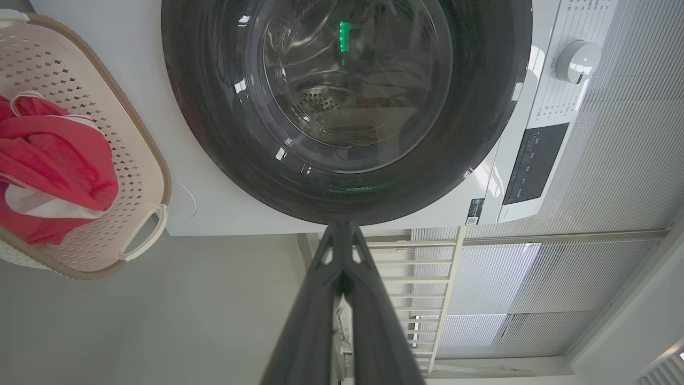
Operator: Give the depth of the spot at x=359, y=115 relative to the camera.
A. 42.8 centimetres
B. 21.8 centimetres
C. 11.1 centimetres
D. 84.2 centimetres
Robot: A
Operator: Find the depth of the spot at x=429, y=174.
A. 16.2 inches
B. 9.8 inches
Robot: A
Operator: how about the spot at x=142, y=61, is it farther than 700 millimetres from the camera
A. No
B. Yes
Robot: A
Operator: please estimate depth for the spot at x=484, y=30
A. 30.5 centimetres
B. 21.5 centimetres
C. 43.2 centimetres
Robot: A
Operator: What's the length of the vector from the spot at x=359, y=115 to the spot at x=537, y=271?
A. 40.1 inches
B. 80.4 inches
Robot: B
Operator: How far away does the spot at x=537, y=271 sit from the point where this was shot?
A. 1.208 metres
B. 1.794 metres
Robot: B
